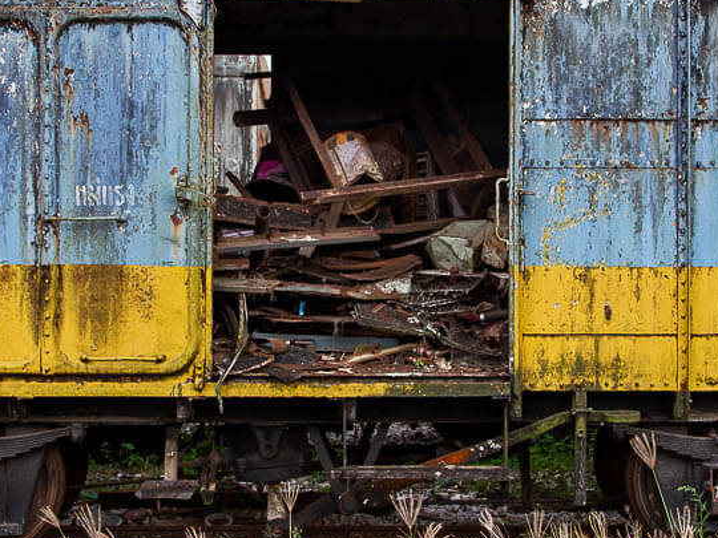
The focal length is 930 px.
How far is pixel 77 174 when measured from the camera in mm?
5177

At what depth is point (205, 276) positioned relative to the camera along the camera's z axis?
17.1ft

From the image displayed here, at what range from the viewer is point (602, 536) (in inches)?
170

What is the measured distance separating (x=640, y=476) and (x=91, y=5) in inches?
165

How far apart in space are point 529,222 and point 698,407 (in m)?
1.47

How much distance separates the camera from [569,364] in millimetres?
5294

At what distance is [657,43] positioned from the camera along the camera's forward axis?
5315 mm

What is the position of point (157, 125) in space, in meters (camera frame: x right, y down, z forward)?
(-1.13, -0.81, 5.17)

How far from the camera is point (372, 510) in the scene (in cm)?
680

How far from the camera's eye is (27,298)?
5.17 m

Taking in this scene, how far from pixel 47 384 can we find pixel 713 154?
13.1ft

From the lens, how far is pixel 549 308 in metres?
5.27

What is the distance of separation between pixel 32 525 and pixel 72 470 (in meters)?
0.41

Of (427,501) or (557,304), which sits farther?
(427,501)

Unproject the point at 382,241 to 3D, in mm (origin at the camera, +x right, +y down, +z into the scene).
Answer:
(169, -208, 6807)

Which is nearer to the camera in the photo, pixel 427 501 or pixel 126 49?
pixel 126 49

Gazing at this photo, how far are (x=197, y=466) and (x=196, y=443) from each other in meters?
0.20

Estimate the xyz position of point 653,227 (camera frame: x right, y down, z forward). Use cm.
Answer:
(167, -24, 531)

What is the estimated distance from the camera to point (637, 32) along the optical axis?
531cm

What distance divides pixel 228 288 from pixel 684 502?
2978 mm
